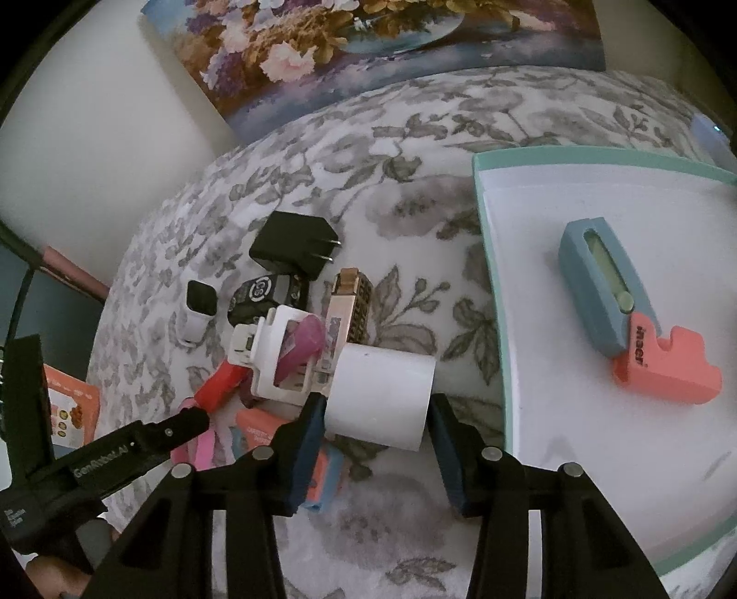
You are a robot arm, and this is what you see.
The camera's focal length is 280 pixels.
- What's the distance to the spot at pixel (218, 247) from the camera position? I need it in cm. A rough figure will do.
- around 26 cm
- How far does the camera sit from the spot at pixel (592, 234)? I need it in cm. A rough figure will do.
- around 11 cm
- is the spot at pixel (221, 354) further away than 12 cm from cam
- yes
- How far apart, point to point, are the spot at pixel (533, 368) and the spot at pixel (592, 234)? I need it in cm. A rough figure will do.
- around 8 cm
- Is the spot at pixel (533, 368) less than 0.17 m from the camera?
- yes
